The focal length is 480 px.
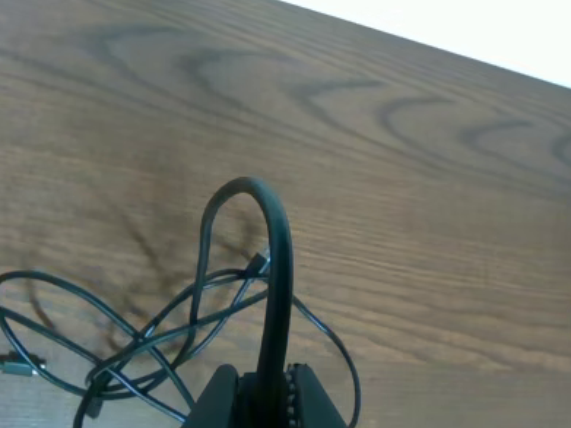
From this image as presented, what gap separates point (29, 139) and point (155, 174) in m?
0.103

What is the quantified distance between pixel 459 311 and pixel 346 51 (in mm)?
293

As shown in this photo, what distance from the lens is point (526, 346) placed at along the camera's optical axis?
1.626 ft

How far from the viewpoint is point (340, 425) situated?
0.229ft

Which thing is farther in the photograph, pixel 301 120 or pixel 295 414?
pixel 301 120

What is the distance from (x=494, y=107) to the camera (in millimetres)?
567

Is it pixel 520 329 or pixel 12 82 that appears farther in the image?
pixel 520 329

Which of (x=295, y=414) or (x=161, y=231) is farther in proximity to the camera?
(x=161, y=231)

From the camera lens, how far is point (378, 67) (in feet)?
1.710

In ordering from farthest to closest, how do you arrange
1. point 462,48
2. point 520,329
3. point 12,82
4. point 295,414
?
point 462,48 → point 520,329 → point 12,82 → point 295,414

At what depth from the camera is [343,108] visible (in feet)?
1.611

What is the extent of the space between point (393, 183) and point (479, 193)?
0.108m

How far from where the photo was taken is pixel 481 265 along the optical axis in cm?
50.2

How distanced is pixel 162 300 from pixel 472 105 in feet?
1.339

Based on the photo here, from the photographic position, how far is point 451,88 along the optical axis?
551mm

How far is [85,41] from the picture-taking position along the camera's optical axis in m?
0.414

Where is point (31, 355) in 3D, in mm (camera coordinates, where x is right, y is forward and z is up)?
(-187, 338, -104)

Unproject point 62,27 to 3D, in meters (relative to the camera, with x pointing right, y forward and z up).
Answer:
(-0.196, 0.410, 0.164)

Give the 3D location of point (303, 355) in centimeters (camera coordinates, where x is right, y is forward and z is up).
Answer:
(1.5, 41.0, -12.3)

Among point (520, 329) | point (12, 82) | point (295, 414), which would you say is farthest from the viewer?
point (520, 329)

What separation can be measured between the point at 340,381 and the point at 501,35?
41.3cm

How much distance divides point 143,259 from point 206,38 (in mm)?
221

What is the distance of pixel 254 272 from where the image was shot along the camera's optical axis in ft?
1.342
